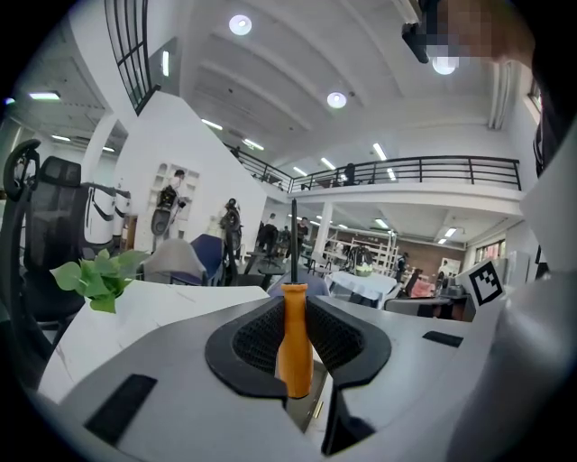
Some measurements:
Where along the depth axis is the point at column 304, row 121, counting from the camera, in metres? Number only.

4.24

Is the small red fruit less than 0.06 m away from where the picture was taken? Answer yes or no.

not in frame

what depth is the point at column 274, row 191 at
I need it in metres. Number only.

5.11

